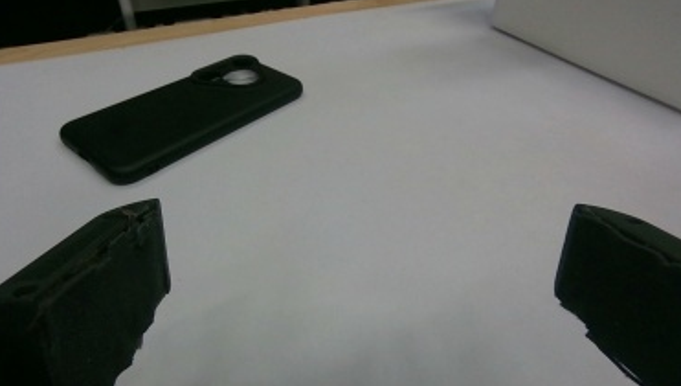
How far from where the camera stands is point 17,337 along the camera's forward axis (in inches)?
2.03

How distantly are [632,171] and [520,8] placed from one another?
0.794 feet

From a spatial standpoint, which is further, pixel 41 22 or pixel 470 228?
pixel 41 22

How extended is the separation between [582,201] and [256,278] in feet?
0.668

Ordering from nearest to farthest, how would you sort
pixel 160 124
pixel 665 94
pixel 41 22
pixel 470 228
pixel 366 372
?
pixel 366 372 → pixel 470 228 → pixel 160 124 → pixel 665 94 → pixel 41 22

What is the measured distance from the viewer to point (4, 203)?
21.0 centimetres

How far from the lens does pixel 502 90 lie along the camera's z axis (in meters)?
0.358

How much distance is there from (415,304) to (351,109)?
176 mm

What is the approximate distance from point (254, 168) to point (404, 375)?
150mm

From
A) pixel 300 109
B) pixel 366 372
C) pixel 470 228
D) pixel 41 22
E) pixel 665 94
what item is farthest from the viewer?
pixel 41 22

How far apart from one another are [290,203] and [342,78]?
0.169 m

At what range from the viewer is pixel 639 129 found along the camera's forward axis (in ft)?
1.062

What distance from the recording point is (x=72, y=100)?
0.294 metres

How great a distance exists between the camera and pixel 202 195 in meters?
0.228

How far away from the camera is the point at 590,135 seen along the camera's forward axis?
31.2cm

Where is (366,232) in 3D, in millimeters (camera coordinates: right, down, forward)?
(14, 21, 216)

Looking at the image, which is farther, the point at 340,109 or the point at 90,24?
the point at 90,24

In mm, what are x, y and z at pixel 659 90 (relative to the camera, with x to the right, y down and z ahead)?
(275, -88, 354)

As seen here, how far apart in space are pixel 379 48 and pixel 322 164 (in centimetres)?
20.6

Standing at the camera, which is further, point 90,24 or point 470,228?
point 90,24

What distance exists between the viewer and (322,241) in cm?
20.9

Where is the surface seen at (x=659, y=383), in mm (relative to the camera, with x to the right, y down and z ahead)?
(55, 33, 69)

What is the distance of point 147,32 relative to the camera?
453 millimetres
